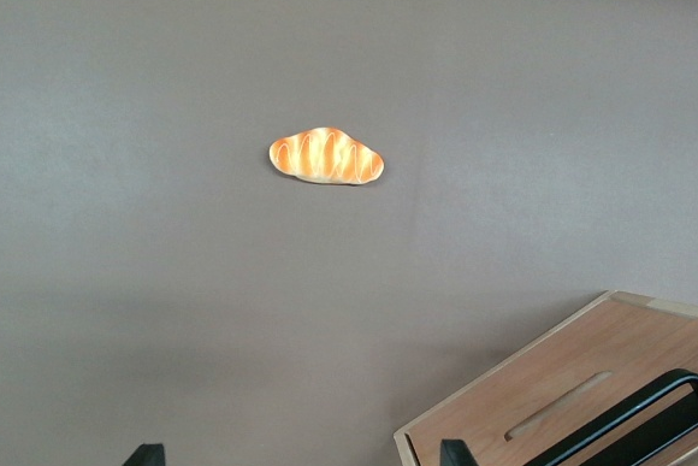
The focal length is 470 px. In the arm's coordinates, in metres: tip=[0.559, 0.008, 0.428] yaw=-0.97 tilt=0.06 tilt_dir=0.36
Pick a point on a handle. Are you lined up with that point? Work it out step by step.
Handle: at (690, 412)
Where the gripper would land: (317, 284)
Offset right in the image ≈ 0.262 m
Offset up in the image ≈ -0.062 m
Image right, in the arm's axes = (cos(yaw), sin(yaw)) = (cos(-0.97), sin(-0.97)) = (0.565, -0.825)
Image up, in the arm's axes = (-sin(yaw), cos(yaw)) = (0.825, 0.565)
Move = offset right × image right + offset up × image up = 0.262 × (0.565, -0.825) + (-0.062) × (0.825, 0.565) = (0.097, -0.251) m
New position = tip + move = (0.559, 0.008) + (0.097, -0.251) = (0.656, -0.243) m
Distance to move = √(0.097² + (-0.251)²) = 0.269 m
Lined up (within 0.02 m)? 0.269 ≥ 0.02, so no
